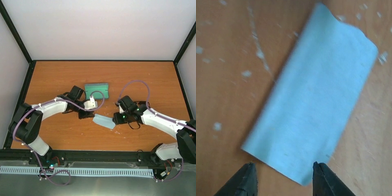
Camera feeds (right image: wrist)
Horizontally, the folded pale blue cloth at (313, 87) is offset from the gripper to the right.
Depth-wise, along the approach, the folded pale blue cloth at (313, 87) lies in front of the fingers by 3.3 inches.
